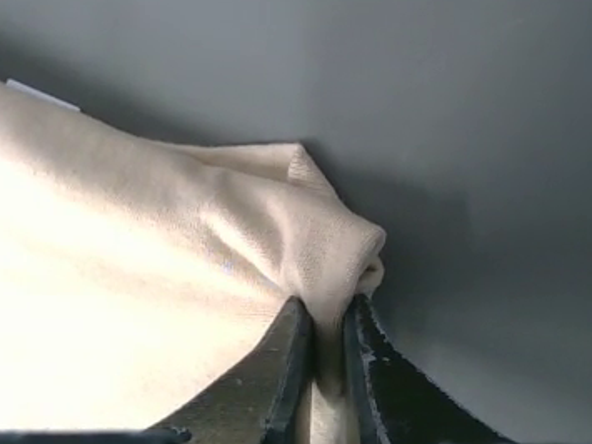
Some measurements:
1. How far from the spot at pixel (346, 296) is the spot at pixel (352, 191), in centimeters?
Somewhere around 2.4 centimetres.
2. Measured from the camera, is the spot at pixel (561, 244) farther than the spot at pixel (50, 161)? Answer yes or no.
No.
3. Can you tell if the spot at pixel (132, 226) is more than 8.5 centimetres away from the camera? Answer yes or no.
Yes.
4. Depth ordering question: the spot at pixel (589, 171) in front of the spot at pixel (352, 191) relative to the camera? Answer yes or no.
Yes.
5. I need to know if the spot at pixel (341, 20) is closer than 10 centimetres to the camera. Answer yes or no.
No.
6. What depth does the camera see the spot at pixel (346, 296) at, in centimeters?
13.8 centimetres, roughly.
